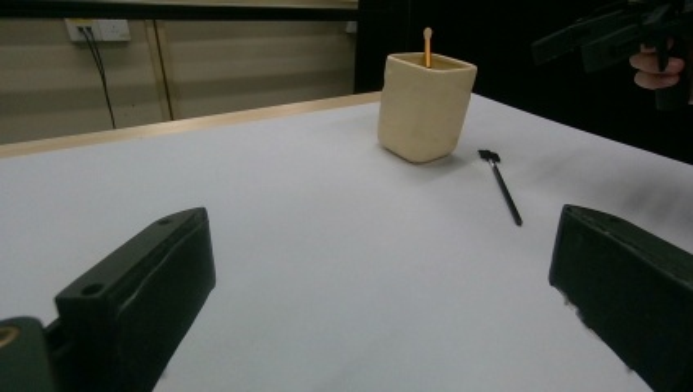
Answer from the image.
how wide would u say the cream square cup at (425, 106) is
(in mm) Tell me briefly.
99 millimetres or so.

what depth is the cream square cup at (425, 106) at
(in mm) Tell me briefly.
Around 381 millimetres.

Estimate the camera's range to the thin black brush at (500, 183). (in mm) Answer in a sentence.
I'd estimate 394 millimetres.

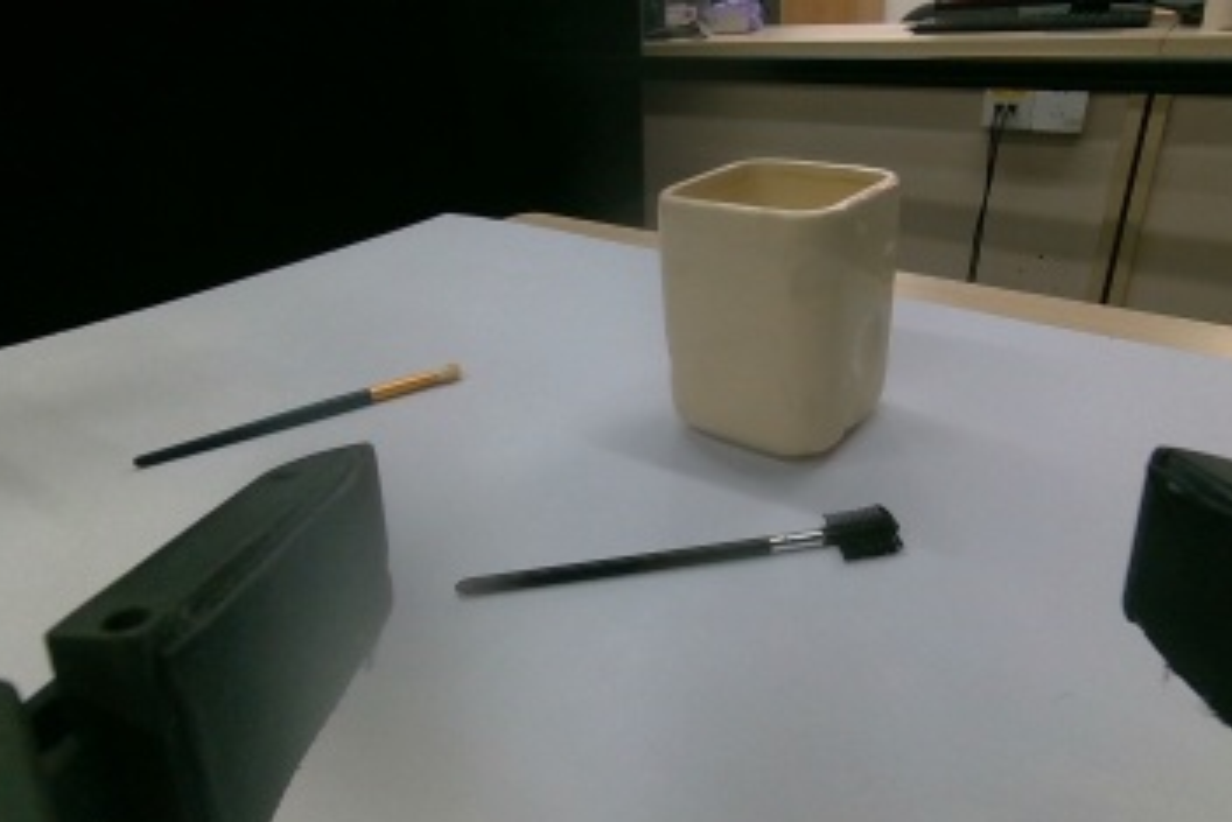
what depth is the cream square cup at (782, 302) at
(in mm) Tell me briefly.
Around 289 millimetres.

